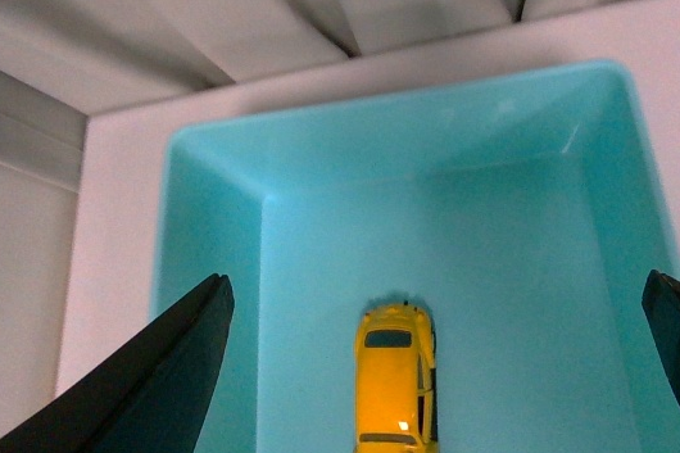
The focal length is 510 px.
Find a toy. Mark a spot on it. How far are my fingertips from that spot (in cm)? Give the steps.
Where the fingertips would meet: pixel (428, 278), depth ≈ 10.2 cm
Toy: pixel (395, 385), depth ≈ 27.3 cm
Ahead = object depth − fingertip depth = 27.3 − 10.2 = 17.1 cm
Right of the fingertips ≈ -0.2 cm
Down from the fingertips ≈ 9.3 cm
Distance = √(ahead² + right² + down²) = √(17.1² + (-0.2)² + 9.3²) = 19.5 cm
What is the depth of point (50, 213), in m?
0.39
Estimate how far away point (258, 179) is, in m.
0.35
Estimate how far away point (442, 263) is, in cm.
33.3
